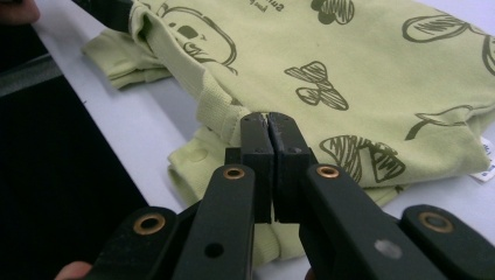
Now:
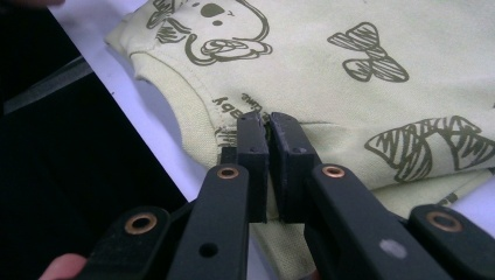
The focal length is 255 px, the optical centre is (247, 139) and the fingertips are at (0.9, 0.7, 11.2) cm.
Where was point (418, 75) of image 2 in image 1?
[355, 106]
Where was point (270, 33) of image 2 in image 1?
[237, 59]
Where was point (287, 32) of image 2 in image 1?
[252, 60]
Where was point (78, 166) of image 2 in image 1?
[36, 171]
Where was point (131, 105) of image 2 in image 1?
[103, 115]
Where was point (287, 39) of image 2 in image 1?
[251, 66]
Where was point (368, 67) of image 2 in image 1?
[317, 95]
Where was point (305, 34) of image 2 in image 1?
[266, 64]
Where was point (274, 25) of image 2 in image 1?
[241, 52]
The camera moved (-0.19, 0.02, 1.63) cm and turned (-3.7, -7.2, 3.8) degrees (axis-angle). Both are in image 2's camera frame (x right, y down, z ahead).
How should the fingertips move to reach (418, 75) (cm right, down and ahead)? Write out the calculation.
In image 1: (355, 106)
Lens distortion: small, but the point shifts too little to triangulate reliably
Depth by eye ≈ 10.9 cm
Right of the camera = (x - centre x) × depth / focal length = (418 - 247) × 10.9 / 255 = 7.3 cm
Down from the camera = (y - centre y) × depth / focal length = (75 - 139) × 10.9 / 255 = -2.7 cm
From the fingertips = (right, down, depth) - fingertips = (7.3, -2.7, 10.9) - (0.9, 0.7, 11.2) = (6.4, -3.4, -0.3) cm
Between the fingers? no
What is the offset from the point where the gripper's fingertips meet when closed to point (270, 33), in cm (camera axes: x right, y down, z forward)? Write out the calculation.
In image 1: (237, 59)
Lens distortion: small
Corrected for the turn = (237, 59) rotated by (3.7, 7.2, -3.8) degrees = (263, 40)
Shift in x = 263 - 270 = -7 px, too small to triangulate
Depth by eye ≈ 13.7 cm
Right of the camera = (x - centre x) × depth / focal length = (270 - 247) × 13.7 / 255 = 1.2 cm
Down from the camera = (y - centre y) × depth / focal length = (33 - 139) × 13.7 / 255 = -5.7 cm
From the fingertips = (right, down, depth) - fingertips = (1.2, -5.7, 13.7) - (0.9, 0.7, 11.2) = (0.3, -6.4, 2.5) cm
Between the fingers? no
